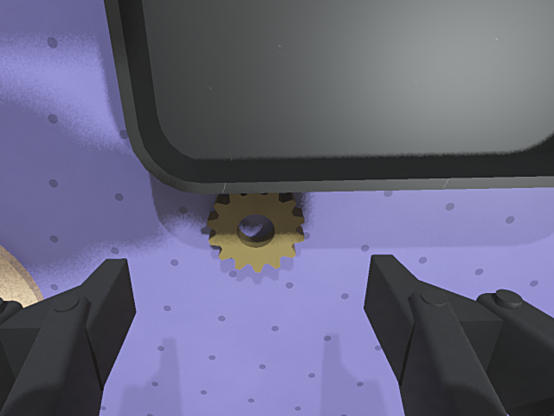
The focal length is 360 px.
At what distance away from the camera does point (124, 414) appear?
7.42 inches

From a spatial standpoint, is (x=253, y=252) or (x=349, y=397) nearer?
(x=253, y=252)

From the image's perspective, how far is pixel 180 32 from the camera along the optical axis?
111mm

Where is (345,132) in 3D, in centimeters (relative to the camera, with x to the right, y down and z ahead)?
(2.3, -2.6, 12.7)

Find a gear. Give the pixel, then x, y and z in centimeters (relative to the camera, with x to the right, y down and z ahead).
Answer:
(251, 245), at (-1.0, 1.5, 14.0)

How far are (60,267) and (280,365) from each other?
0.364ft

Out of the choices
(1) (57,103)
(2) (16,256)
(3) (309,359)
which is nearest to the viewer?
(1) (57,103)

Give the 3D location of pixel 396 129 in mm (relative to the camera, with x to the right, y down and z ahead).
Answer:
(41, -27, 128)

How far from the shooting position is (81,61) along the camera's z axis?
11.5cm

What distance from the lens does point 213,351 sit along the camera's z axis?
17.2 centimetres

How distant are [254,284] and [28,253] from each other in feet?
0.316

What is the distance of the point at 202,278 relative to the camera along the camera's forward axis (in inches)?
6.05

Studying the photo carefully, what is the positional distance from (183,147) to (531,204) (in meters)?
0.133

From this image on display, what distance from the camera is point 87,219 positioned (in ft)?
0.457

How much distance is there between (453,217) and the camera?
0.147 metres

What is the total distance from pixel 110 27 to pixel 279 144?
62mm

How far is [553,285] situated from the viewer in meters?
0.163

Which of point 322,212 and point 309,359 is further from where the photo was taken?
point 309,359
